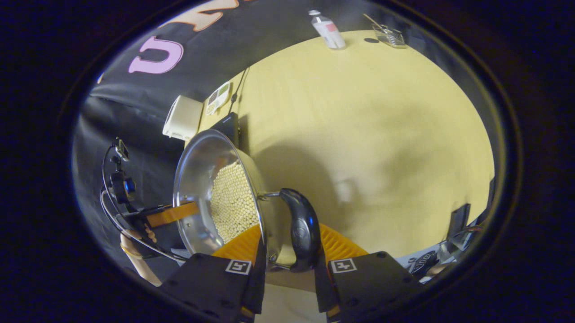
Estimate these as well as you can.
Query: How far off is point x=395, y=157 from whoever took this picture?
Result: 20.2 centimetres.
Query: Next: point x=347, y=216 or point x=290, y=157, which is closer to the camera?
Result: Point x=347, y=216.
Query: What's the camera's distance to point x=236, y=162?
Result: 24.4 centimetres.
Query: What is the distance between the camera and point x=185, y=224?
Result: 24.6 centimetres.
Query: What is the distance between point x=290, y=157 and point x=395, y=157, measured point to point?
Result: 21.3 centimetres.
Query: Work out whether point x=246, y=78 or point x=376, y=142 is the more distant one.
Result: Point x=246, y=78.
